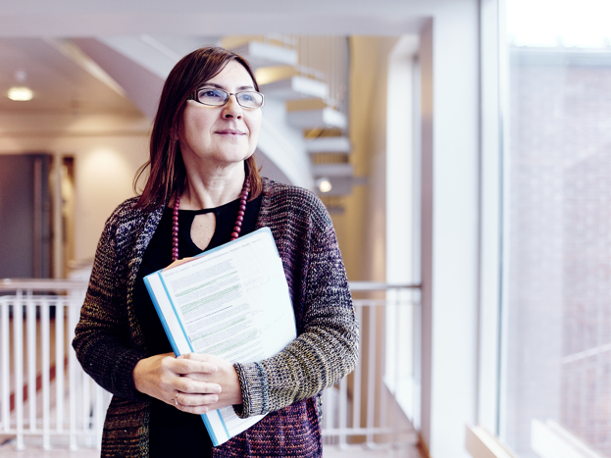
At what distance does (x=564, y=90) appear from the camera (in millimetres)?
1732

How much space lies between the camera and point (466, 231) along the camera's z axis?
2348 millimetres

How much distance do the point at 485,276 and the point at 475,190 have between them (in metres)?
0.41

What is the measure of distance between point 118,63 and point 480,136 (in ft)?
7.98

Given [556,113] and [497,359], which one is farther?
[497,359]

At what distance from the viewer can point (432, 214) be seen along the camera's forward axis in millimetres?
2333

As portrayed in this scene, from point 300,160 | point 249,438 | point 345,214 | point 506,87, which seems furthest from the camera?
point 345,214

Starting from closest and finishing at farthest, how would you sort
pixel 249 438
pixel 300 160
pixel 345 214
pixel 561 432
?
pixel 249 438, pixel 561 432, pixel 300 160, pixel 345 214

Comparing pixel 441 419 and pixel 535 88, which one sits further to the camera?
pixel 441 419

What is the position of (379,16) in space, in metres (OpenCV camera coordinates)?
(0.35, -1.00, 2.28)

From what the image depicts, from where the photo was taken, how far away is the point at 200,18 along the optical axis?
7.61ft

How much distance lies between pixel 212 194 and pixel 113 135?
6.50 m

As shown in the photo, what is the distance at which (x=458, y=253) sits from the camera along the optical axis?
2353mm

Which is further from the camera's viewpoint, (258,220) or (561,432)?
(561,432)

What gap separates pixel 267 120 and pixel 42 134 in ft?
14.4

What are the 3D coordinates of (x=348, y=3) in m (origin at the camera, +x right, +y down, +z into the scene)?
(0.20, -1.05, 2.26)

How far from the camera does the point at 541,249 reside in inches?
74.5

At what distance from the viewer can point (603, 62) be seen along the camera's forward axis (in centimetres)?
155

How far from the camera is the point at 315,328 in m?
0.78

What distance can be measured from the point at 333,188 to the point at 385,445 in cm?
269

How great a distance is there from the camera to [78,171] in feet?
22.2

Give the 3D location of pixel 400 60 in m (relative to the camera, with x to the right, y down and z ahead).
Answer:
(0.76, -1.34, 3.87)

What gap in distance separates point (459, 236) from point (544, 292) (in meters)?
0.55
